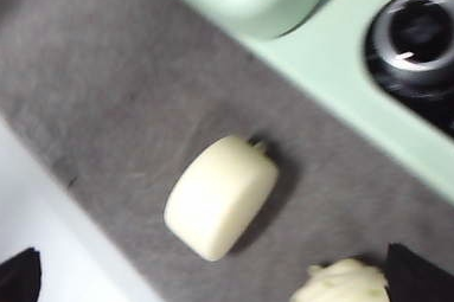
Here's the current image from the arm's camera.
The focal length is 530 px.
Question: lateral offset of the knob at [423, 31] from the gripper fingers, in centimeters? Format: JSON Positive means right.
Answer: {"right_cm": 8.1}

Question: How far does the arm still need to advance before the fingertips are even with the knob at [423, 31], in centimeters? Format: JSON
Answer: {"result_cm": 10.3}

